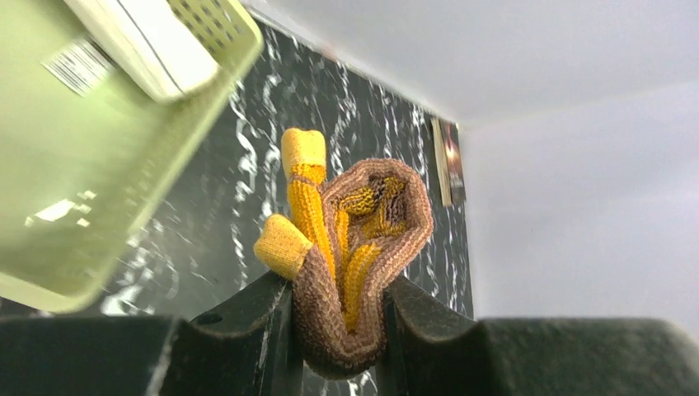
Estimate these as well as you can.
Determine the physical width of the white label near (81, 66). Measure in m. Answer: 0.041 m
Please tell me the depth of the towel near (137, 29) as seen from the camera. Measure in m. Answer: 0.286 m
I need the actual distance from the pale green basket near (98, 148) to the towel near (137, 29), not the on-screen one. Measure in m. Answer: 0.105 m
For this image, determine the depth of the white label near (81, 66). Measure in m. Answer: 0.295 m
